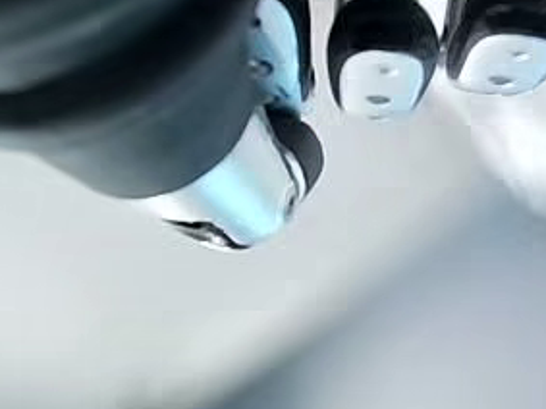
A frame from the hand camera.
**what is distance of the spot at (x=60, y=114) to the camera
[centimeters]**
7.1 centimeters.

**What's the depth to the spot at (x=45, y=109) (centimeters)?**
7.1 centimeters.

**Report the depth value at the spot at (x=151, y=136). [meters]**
0.080 meters.

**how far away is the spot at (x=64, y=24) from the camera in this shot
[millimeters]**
65 millimeters.

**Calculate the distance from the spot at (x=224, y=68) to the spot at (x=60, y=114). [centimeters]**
2.1 centimeters.

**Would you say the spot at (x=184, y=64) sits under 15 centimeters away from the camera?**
Yes.

